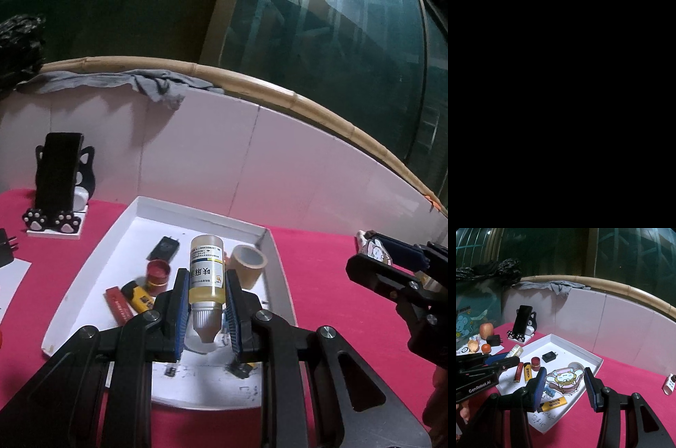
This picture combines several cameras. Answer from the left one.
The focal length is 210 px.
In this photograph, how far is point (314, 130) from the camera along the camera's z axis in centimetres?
37.0

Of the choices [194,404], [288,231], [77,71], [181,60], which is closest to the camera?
[194,404]

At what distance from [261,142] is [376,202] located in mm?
439

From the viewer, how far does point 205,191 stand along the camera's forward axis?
0.410 m

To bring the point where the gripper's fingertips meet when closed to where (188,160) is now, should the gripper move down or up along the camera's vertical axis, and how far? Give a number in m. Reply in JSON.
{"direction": "up", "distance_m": 0.152}

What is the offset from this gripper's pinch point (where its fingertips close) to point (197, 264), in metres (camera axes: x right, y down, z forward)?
(-0.003, -0.014, -0.014)

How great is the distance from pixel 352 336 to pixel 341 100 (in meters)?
0.670

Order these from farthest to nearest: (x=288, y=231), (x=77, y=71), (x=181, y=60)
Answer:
(x=288, y=231)
(x=181, y=60)
(x=77, y=71)

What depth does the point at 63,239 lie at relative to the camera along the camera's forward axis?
26.0 centimetres

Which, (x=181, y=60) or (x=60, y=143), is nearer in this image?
(x=60, y=143)

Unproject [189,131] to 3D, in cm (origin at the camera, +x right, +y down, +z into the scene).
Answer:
(-5.7, -16.0, 33.8)

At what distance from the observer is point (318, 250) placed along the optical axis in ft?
1.475

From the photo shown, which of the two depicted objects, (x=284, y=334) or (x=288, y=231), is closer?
(x=284, y=334)

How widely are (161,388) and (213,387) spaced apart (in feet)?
0.168

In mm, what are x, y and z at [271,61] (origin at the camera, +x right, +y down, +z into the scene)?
(138, -425, 428)

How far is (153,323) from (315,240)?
1.592ft

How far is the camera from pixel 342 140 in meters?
0.400

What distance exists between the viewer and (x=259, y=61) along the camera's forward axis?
1.383 ft

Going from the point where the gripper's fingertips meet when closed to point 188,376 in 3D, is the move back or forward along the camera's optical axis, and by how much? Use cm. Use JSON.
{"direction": "forward", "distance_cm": 3.9}

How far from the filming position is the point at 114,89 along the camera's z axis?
0.269m

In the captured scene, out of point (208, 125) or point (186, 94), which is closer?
point (186, 94)

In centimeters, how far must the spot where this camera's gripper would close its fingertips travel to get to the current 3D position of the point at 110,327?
14.2

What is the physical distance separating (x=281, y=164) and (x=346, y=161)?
0.586ft

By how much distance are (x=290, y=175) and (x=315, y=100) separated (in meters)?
0.321

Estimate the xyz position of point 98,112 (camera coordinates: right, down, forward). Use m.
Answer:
(-0.211, -0.195, 0.282)

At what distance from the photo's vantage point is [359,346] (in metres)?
0.241

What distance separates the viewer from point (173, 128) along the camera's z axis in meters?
0.328
